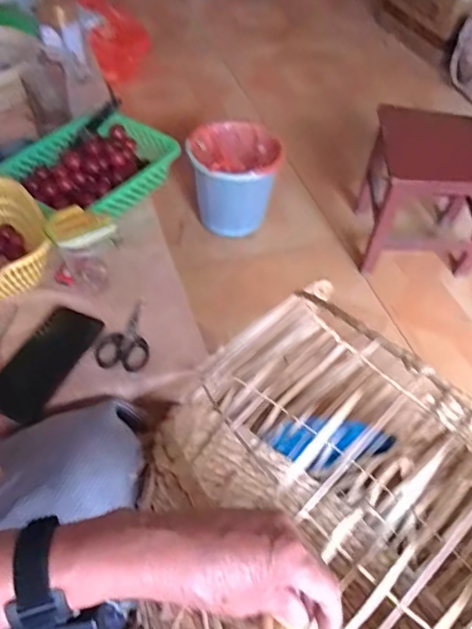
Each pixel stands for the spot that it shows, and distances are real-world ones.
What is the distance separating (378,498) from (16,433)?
0.615 meters

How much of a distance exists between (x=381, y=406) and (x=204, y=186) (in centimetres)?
70.2

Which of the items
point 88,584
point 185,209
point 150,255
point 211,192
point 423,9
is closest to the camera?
point 88,584

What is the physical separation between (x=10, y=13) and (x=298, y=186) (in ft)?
2.574

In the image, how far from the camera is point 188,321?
2.250 feet

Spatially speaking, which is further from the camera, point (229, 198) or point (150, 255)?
point (229, 198)

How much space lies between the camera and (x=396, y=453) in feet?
2.902

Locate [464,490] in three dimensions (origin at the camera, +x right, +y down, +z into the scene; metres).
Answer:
(0.367, 0.283, 0.809)

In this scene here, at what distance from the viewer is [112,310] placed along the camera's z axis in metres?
0.669

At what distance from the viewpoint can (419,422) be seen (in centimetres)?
85.4

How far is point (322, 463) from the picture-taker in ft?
2.940

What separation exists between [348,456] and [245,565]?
609mm

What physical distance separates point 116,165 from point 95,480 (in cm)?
50.2

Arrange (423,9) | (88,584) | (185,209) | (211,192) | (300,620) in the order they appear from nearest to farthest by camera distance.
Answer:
(88,584) < (300,620) < (211,192) < (185,209) < (423,9)

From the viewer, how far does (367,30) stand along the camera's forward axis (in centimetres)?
223.0

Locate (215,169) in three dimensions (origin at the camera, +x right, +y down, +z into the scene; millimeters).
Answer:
(-48, -334, 1212)

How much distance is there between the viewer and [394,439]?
34.71 inches

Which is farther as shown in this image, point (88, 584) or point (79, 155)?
point (79, 155)

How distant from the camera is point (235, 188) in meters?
1.265

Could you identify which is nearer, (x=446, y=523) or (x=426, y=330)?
(x=446, y=523)

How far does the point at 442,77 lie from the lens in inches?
78.24

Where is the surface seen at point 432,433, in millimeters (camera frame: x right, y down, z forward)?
(337, 205, 867)

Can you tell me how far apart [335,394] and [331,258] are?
24.52 inches
